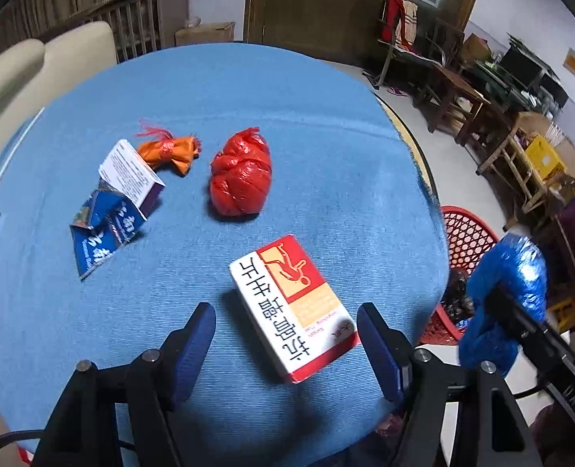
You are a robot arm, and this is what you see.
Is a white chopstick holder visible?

no

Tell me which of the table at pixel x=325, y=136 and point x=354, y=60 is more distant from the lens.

Ranking the table at pixel x=325, y=136 and point x=354, y=60 by depth, the farther comes out as point x=354, y=60.

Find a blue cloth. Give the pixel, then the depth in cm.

x=285, y=100, 34.1 centimetres

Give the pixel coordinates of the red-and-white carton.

x=293, y=304

